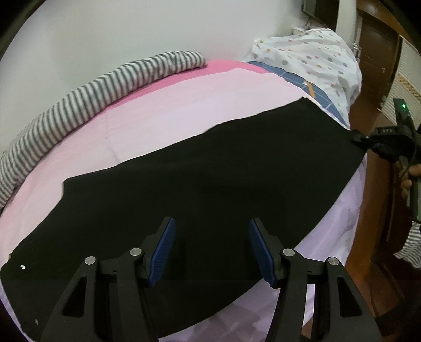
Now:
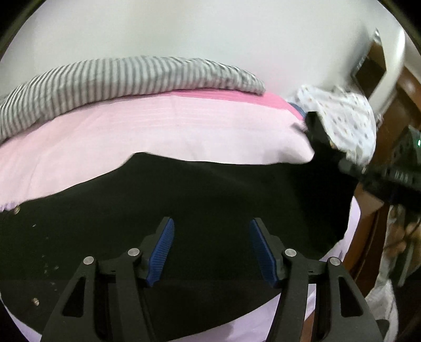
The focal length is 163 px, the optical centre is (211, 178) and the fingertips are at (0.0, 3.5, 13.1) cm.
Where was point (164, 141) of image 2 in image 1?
[93, 158]
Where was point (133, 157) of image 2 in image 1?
[64, 184]
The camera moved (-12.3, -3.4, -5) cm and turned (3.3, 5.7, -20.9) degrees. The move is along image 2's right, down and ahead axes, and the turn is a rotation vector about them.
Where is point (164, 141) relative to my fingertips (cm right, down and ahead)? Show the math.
Same point in image 1: (93, 158)
Lens distortion: too large to triangulate
Depth by eye ≈ 26.2 cm
Right of the camera ≈ -8.0 cm
Down from the camera ≈ -6.4 cm
Offset = (right, down, depth) - fingertips = (-8.0, -6.4, 26.2) - (0.0, 3.5, 13.1) = (-8.0, -9.9, 13.1) cm
If I closed now, would that point be between the fingertips? no
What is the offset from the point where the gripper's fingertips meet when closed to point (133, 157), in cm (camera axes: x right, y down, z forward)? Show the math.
Same point in image 1: (64, 184)
Lens distortion: too large to triangulate
Depth by eye ≈ 20.0 cm
Right of the camera ≈ -10.5 cm
Down from the camera ≈ -2.9 cm
Offset = (right, down, depth) - fingertips = (-10.5, -2.9, 20.0) - (0.0, 3.5, 13.1) = (-10.5, -6.4, 6.9) cm
If I closed now, would that point be between the fingertips? no
